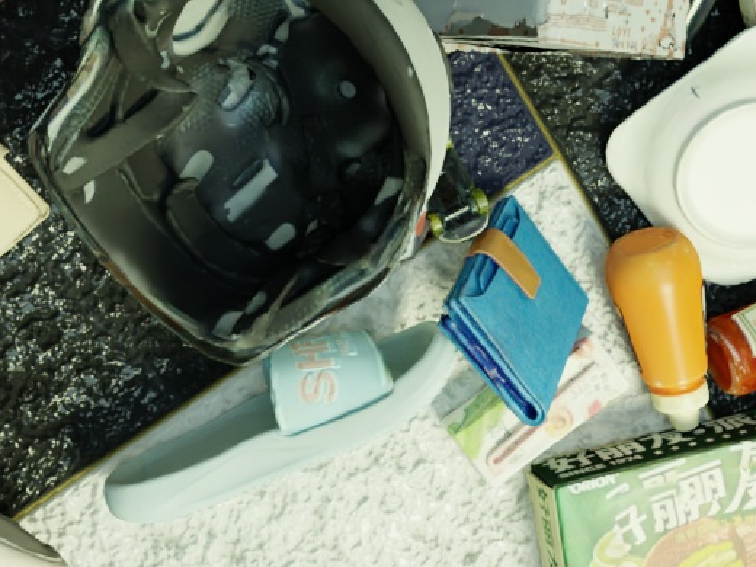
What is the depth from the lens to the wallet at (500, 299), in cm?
88.1
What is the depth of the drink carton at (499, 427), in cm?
92.8
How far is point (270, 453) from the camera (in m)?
0.820
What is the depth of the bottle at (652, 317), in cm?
94.3
